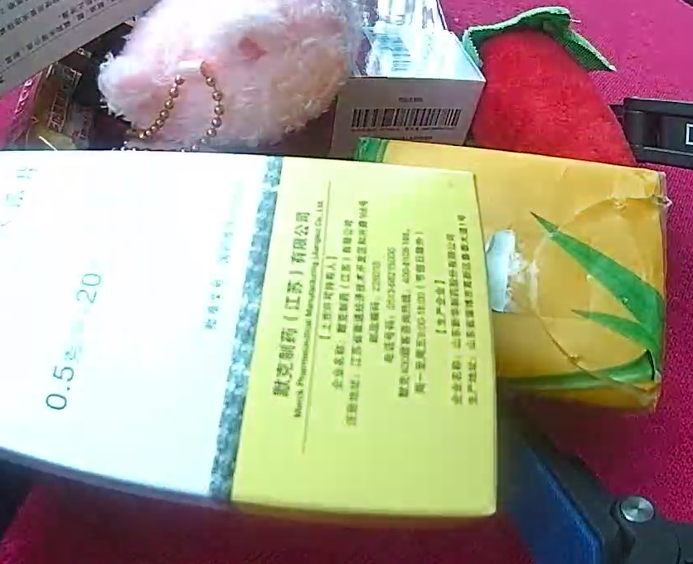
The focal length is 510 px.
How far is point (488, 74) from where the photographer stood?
0.497 feet

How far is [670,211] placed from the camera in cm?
17.6

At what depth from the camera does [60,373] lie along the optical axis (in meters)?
0.06

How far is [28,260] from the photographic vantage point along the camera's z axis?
72 millimetres

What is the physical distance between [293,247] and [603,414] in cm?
10.2

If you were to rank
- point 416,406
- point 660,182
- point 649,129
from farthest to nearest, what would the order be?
point 649,129
point 660,182
point 416,406

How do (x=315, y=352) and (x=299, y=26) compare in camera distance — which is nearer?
(x=315, y=352)

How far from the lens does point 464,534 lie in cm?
10.5

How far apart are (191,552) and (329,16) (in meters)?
0.13

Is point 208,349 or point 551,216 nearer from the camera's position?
point 208,349

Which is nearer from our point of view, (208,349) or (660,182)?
(208,349)

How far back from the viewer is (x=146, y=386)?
0.07 meters

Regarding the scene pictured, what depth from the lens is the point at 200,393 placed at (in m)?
0.07

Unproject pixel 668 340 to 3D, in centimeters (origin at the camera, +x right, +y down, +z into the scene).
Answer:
(10.5, 2.0, 14.0)

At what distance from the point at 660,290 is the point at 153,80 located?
12.3cm

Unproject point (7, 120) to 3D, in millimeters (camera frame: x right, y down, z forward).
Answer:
(-126, -61, 155)

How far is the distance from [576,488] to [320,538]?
5.4 centimetres

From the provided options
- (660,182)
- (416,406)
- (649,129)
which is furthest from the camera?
(649,129)

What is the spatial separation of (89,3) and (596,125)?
0.14 metres

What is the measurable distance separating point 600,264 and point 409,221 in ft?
0.15

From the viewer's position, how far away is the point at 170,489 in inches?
2.30

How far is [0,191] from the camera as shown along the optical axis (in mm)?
78

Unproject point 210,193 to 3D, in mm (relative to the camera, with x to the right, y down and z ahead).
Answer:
(-22, -15, 81)
